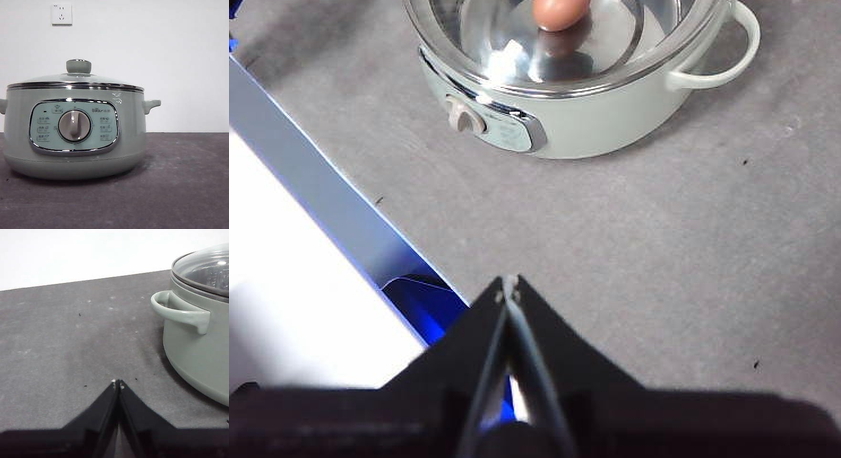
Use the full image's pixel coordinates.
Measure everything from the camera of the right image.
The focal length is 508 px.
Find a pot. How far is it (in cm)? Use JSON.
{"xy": [592, 115], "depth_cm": 36.0}
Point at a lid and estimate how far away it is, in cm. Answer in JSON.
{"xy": [592, 0], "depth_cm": 46.3}
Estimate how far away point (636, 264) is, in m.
0.429
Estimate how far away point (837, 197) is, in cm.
42.0
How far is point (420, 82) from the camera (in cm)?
51.1
